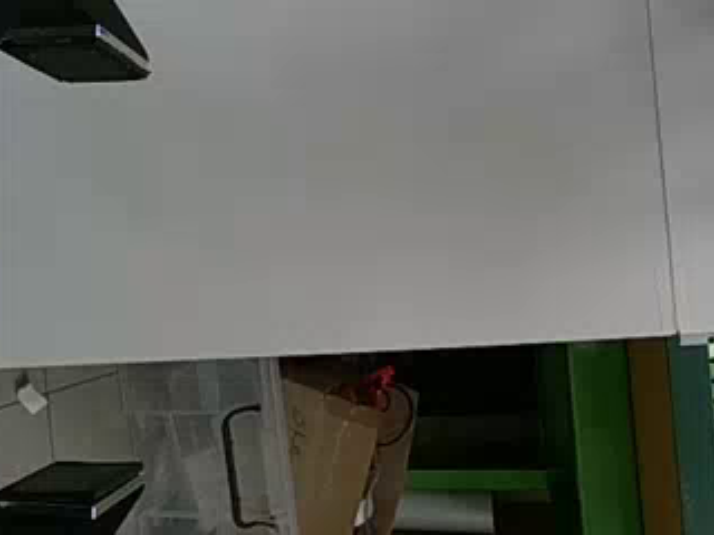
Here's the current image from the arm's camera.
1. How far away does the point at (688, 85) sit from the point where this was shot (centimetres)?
Estimated at 35.3 centimetres.
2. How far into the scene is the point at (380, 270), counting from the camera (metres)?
Approximately 0.423 metres.
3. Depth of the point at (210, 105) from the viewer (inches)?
Looks like 18.7 inches.
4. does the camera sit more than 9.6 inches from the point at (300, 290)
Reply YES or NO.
YES
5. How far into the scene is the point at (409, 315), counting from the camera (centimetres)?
The depth is 41.7 centimetres.
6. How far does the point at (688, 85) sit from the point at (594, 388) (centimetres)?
It's about 30.4 centimetres.
